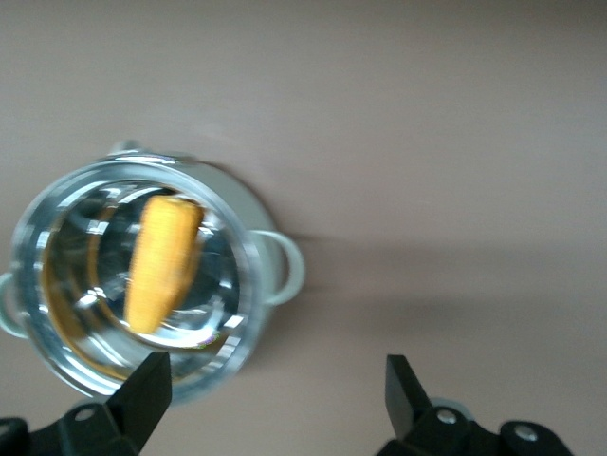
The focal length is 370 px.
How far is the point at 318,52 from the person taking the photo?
42.6 cm

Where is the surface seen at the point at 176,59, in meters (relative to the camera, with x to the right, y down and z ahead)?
(-0.154, -0.203, 0.436)

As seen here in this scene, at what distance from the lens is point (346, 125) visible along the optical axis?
0.435m

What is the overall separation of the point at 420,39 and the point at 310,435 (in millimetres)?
515

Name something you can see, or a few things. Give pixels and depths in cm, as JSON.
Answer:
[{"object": "pot", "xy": [254, 286], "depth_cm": 32.8}, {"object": "corn", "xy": [163, 260], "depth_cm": 36.8}]

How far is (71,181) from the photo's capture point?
32.4 cm

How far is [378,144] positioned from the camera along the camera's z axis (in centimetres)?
43.6

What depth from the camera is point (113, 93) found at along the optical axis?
0.445m

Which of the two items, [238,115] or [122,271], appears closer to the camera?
[122,271]

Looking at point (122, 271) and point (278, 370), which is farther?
point (278, 370)

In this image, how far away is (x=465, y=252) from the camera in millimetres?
447

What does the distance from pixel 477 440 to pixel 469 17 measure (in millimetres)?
453

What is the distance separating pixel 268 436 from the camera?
19.42 inches

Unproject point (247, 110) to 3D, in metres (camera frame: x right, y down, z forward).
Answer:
(-0.071, -0.142, 0.439)

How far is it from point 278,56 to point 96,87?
0.227m

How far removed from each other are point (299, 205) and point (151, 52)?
0.255m

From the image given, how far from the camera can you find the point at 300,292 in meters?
0.464

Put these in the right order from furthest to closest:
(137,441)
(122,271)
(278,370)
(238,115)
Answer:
(278,370) > (238,115) > (122,271) > (137,441)
